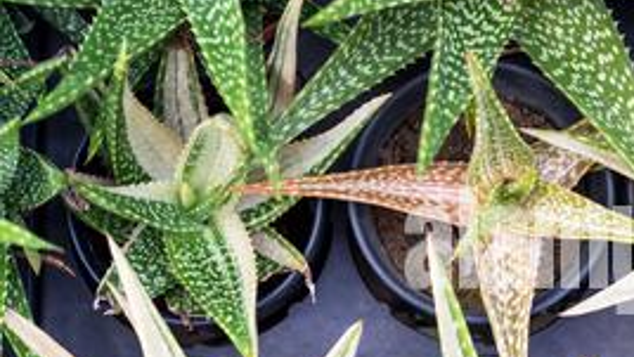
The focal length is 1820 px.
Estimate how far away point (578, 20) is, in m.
0.65
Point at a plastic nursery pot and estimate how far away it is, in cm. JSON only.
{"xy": [405, 237], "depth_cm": 74.4}
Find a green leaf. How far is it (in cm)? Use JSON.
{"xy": [221, 277], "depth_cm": 66.3}
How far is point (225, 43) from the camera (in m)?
0.61
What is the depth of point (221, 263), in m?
0.66
